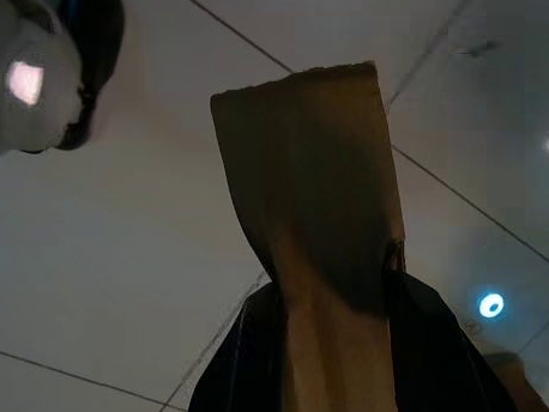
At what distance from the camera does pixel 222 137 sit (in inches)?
4.03

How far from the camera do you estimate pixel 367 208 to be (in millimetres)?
100

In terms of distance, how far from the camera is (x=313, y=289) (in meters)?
0.102

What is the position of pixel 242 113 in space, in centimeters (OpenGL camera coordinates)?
(-0.6, 1.9, -10.0)

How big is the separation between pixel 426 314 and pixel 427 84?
63.5 centimetres

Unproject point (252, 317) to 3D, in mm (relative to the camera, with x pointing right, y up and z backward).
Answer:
(-4, -21, -90)

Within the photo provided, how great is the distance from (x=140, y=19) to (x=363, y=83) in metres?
0.544

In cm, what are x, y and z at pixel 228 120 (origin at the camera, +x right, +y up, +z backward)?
(-0.9, 1.8, -10.1)

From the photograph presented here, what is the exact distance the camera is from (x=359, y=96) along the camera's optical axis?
3.84 inches

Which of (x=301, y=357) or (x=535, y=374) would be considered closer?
(x=301, y=357)

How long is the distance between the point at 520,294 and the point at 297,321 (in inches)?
35.54

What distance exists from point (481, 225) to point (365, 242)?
30.77 inches

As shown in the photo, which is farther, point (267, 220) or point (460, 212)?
point (460, 212)

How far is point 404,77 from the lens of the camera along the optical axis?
0.651 m

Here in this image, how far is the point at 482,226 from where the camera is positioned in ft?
2.654

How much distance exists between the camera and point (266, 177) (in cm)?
10.0

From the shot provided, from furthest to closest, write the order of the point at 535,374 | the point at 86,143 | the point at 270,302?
1. the point at 535,374
2. the point at 86,143
3. the point at 270,302

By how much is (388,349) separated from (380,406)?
1.5 centimetres

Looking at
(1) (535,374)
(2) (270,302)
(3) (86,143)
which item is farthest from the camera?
(1) (535,374)

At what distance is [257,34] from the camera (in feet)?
1.969

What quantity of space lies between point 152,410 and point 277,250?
2.780ft

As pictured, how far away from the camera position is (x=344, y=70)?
98mm
